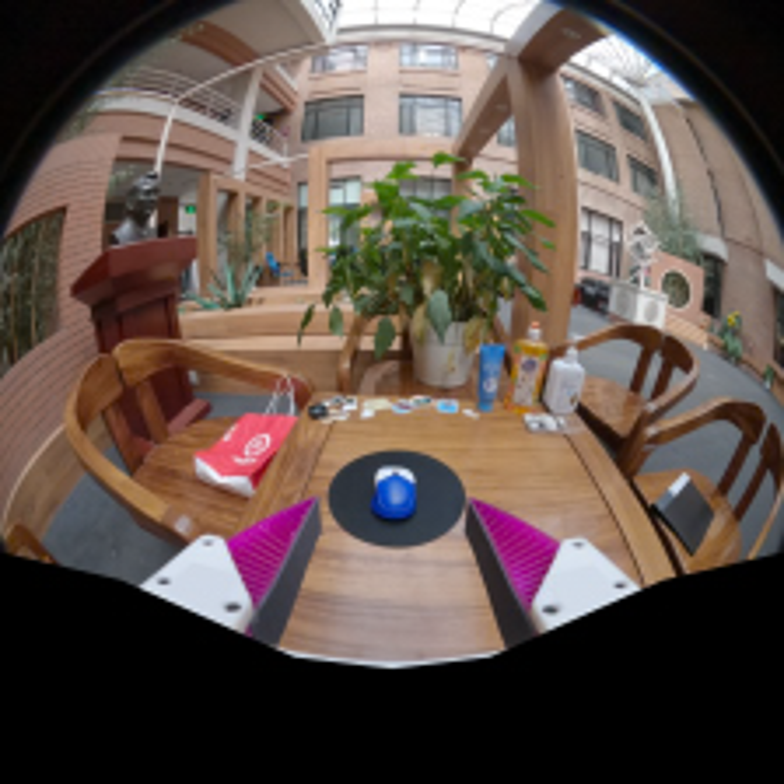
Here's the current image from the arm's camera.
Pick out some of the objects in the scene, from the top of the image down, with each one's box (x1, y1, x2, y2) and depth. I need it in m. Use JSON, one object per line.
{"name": "wooden chair", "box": [336, 315, 511, 399], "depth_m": 1.596}
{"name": "yellow bottle", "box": [504, 322, 550, 413], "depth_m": 0.625}
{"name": "wooden chair", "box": [574, 322, 700, 466], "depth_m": 1.028}
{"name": "wooden chair", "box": [66, 340, 287, 542], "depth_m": 0.603}
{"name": "blue tube", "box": [476, 343, 504, 413], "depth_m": 0.645}
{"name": "white pump bottle", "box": [542, 346, 584, 416], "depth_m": 0.639}
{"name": "red paper bag", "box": [196, 388, 298, 497], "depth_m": 0.678}
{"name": "round black mat", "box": [329, 452, 466, 546], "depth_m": 0.443}
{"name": "blue computer mouse", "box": [371, 466, 416, 522], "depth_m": 0.406}

